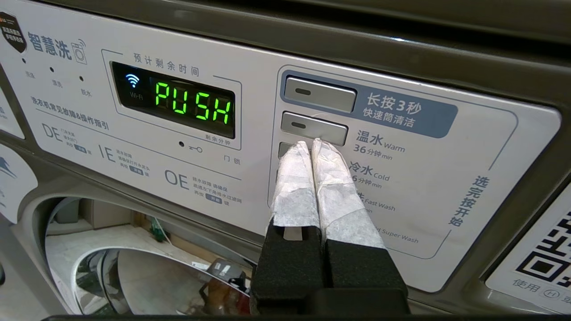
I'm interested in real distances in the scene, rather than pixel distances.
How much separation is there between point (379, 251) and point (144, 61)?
138 millimetres

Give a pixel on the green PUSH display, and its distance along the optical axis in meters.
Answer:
(194,103), 0.147 meters

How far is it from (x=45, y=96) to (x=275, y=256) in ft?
0.663

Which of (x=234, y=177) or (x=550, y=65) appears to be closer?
(x=550, y=65)

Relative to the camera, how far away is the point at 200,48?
13.0 cm

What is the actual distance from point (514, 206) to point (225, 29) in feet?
0.469

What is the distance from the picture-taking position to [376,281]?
6.8 cm

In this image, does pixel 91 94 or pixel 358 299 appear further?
pixel 91 94

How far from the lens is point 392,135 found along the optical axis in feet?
0.396

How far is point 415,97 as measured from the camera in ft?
0.361

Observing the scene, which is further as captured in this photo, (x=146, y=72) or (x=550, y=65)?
(x=146, y=72)

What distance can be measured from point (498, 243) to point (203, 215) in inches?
6.43

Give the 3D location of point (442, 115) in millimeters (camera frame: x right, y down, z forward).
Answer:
(60, -17, 110)

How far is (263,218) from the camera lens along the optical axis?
17.3 centimetres

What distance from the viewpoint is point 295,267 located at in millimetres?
72

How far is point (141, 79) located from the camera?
5.94 inches

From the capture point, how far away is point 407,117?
0.115 meters

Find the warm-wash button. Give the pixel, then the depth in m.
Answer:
(314,128), 0.131 m

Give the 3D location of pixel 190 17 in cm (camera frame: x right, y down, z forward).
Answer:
(-4.1, -6.2, 12.5)
